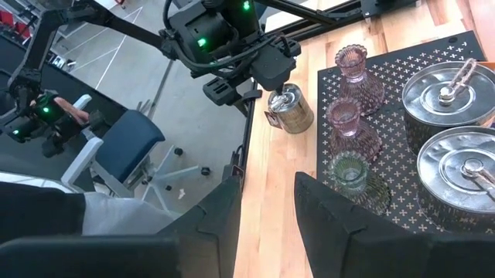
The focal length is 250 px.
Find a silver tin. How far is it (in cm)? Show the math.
Location: (288, 104)
Edge pixels: (277, 117), (305, 101)
Span in pixels = √((305 − 277)² + (117 − 101)²) = 32 px
True span ≈ 6.7 cm
Depth = focal length × true span / span in pixels = 250 × 6.7 / 32 = 52.3 cm
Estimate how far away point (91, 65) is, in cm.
452.4
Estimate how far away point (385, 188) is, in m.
0.307
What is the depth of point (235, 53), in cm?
37.1
